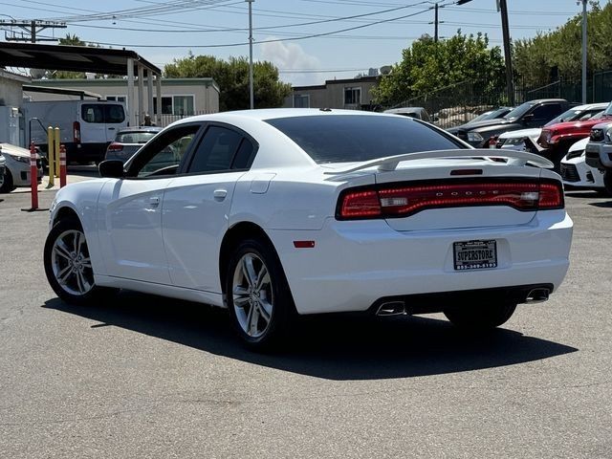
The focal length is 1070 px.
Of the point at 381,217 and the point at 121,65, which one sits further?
the point at 121,65

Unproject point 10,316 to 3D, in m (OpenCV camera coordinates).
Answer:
(-2.30, 0.68, 8.32)

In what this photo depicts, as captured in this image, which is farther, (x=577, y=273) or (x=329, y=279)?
(x=577, y=273)

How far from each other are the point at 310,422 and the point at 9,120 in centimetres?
3142

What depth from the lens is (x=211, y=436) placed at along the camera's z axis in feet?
16.2

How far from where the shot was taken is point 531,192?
6660 mm

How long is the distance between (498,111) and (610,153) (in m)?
14.5

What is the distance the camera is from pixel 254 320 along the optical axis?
681cm

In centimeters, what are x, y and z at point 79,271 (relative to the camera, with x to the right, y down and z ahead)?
(-187, 34, 884)

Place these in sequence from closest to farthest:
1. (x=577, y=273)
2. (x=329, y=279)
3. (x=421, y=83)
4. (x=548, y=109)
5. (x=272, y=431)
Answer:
(x=272, y=431)
(x=329, y=279)
(x=577, y=273)
(x=548, y=109)
(x=421, y=83)

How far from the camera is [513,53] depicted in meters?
65.1

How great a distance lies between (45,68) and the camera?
45.9 meters

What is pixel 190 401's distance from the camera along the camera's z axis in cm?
562

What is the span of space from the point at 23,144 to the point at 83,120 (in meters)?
2.29

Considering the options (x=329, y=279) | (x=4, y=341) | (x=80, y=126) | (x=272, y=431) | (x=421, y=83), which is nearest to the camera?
(x=272, y=431)

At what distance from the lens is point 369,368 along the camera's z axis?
20.7 ft

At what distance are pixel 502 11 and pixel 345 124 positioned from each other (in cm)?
3657

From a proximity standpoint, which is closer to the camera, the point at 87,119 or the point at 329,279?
the point at 329,279

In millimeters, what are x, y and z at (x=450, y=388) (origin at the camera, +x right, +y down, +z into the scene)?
(778, 855, 5750)

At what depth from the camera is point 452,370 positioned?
6199 millimetres

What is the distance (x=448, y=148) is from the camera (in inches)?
286

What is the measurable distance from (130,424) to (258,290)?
1713 millimetres

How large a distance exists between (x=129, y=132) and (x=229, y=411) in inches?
954
